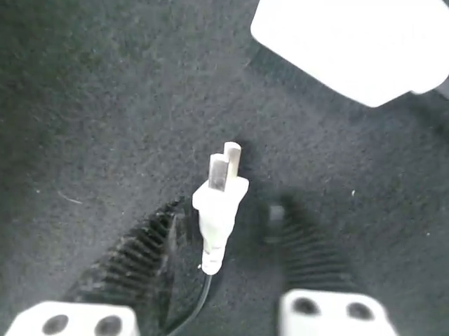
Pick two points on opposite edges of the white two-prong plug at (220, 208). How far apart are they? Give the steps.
True span ≈ 1.6 cm
Endpoints: (192, 199), (236, 214)
Apparent span = √((236 − 192)² + (214 − 199)²) = 46 px
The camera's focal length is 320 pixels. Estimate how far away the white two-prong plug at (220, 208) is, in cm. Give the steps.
Distance = focal length × true span ÷ apparent span = 320 × 1.6 ÷ 46 = 11.1 cm
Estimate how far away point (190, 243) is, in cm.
13.6
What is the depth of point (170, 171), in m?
0.123
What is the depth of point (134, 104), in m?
0.112
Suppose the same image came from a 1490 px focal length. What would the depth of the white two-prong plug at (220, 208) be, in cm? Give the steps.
Distance = focal length × true span ÷ apparent span = 1490 × 1.6 ÷ 46 = 51.8 cm
